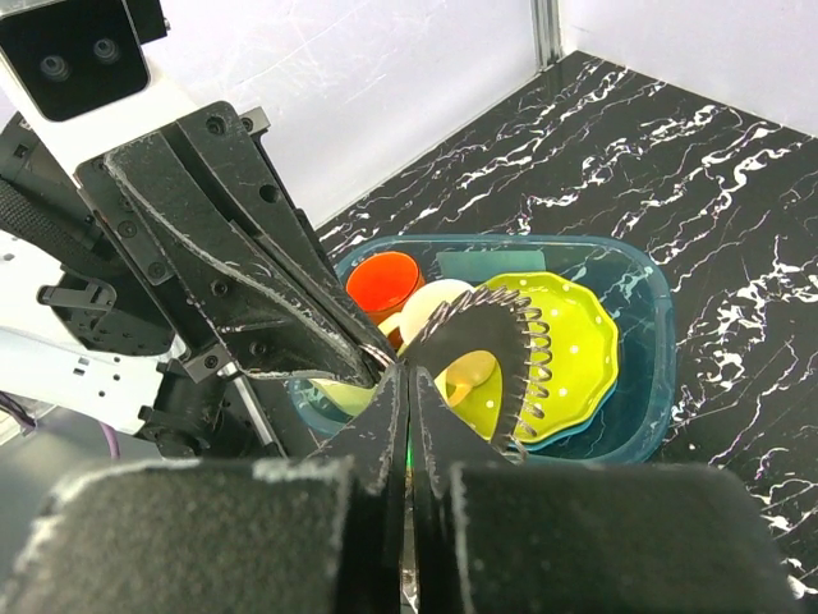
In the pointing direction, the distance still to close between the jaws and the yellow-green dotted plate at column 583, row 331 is 9.2 in.
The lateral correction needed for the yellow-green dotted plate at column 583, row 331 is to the right.
